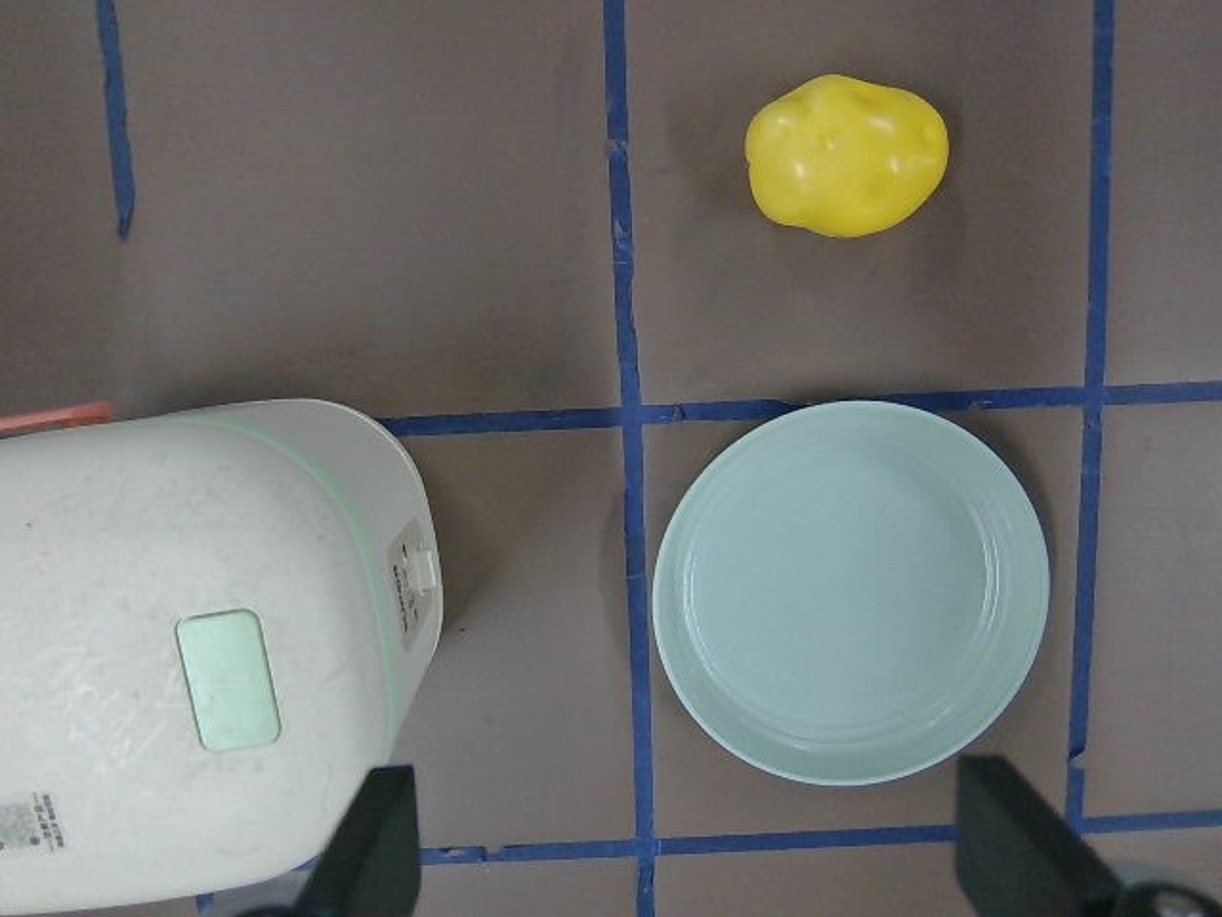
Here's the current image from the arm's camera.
width of the green button ... 2.6 centimeters
the green button end-to-end length ... 4.4 centimeters
the green button observed depth ... 27.7 centimeters
